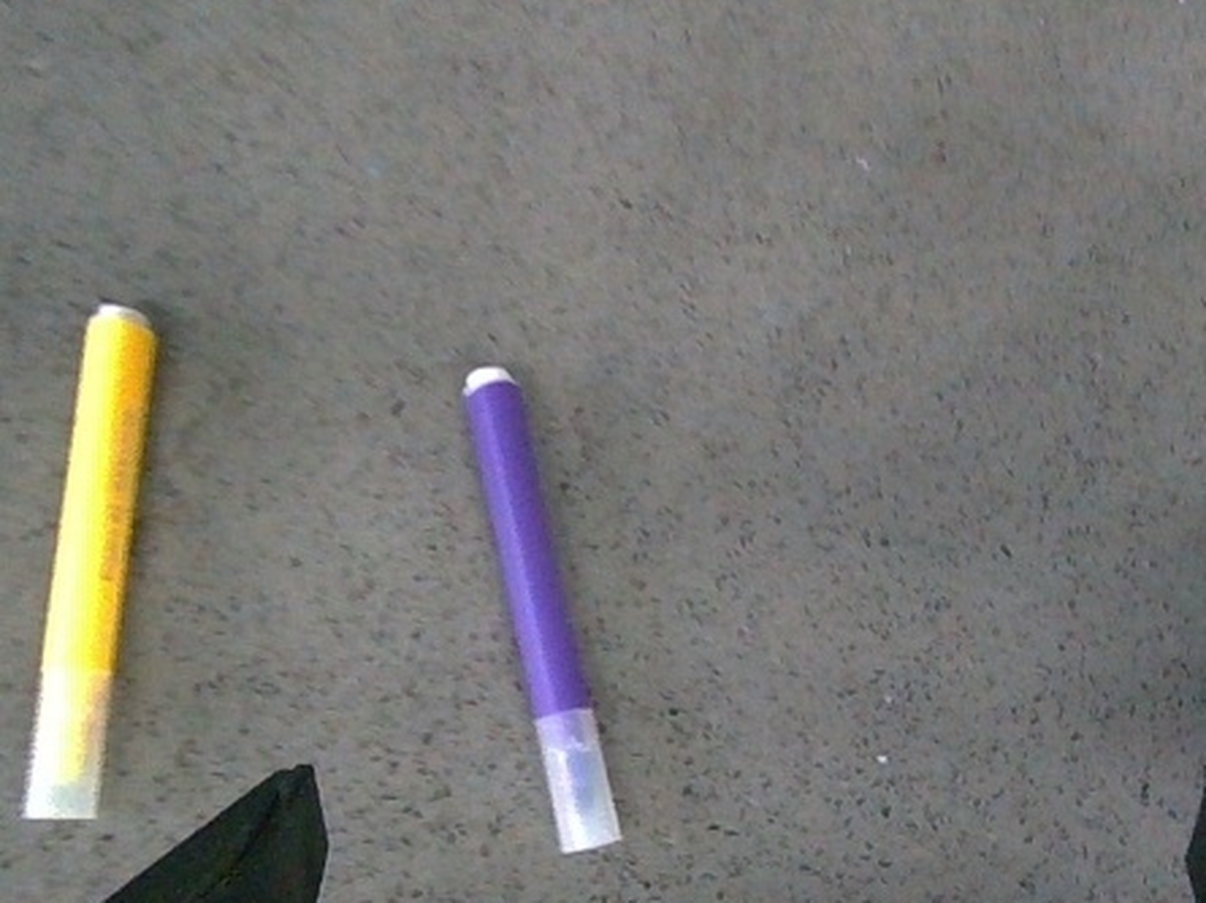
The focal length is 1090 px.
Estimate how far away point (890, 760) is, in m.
0.297
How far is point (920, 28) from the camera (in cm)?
37.0
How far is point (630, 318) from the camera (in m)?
0.319
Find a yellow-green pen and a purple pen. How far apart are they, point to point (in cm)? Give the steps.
Yellow-green pen: at (82, 644), depth ~ 25.7 cm
Purple pen: at (556, 690), depth ~ 27.5 cm
Gap in the image plane ~ 11.3 cm
Depth gap = 27.5 - 25.7 = 1.8 cm
Straight-line distance = sqrt(gap in the image plane**2 + depth gap**2) = sqrt(11.3**2 + 1.8**2) = 11.4 cm
